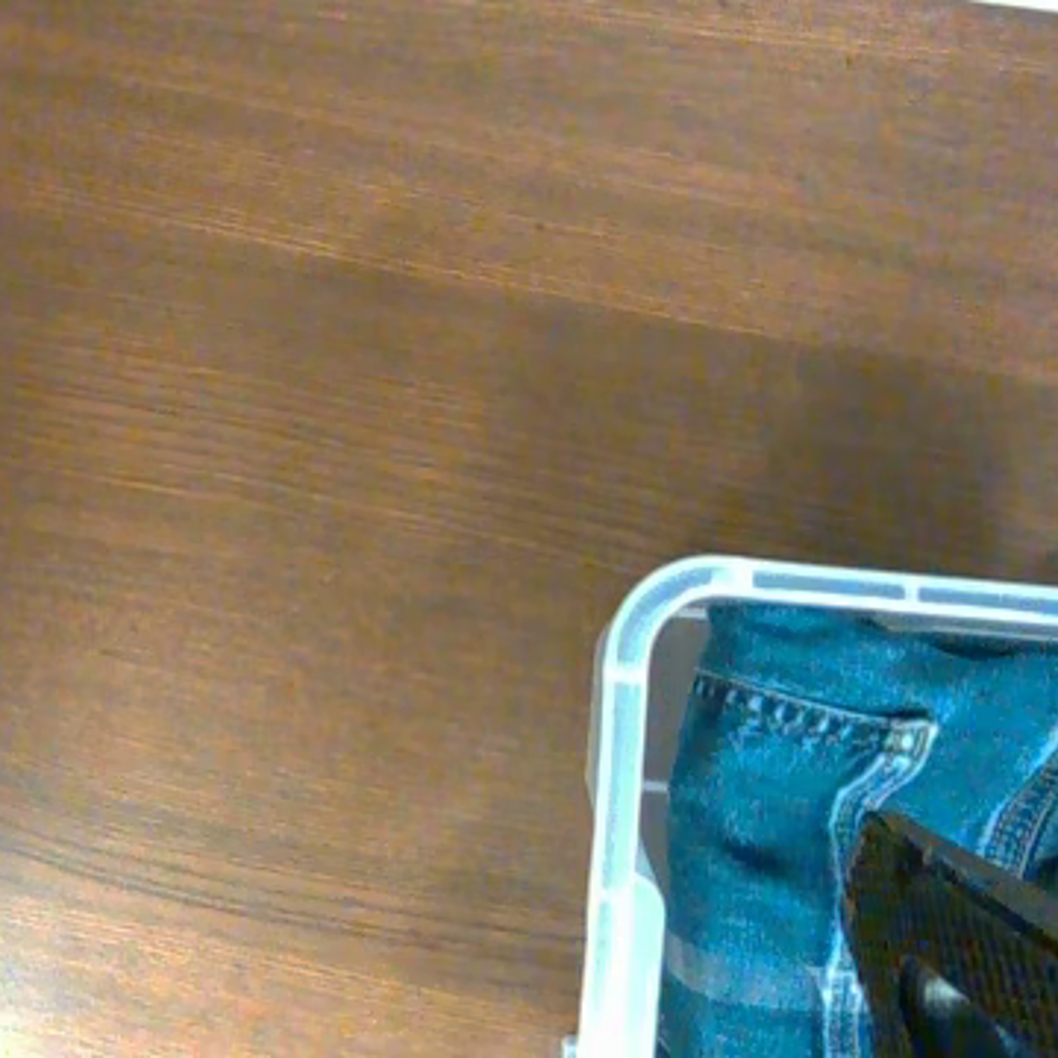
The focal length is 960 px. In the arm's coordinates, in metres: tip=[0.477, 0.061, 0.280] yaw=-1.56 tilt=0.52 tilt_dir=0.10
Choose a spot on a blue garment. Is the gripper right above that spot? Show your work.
Blue garment: at (1056, 753)
Spot straight below the gripper: (424, 660)
Offset right in the picture ≈ 0.177 m
Offset up in the picture ≈ -0.016 m
Picture right, in the arm's axes = (cos(yaw), sin(yaw)) = (cos(-1.56), sin(-1.56)) = (0.011, -1.000)
Picture up, in the arm's axes = (-sin(yaw), cos(yaw)) = (1.000, 0.011)
Move = offset right × picture right + offset up × picture up = 0.177 × (0.011, -1.000) + (-0.016) × (1.000, 0.011) = (-0.014, -0.177) m
Target = tip + move = (0.477, 0.061) + (-0.014, -0.177) = (0.463, -0.116) m
Length of the move = √((-0.014)² + (-0.177)²) = 0.178 m
Lined up (within 0.02 m)? 0.178 ≥ 0.02, so no
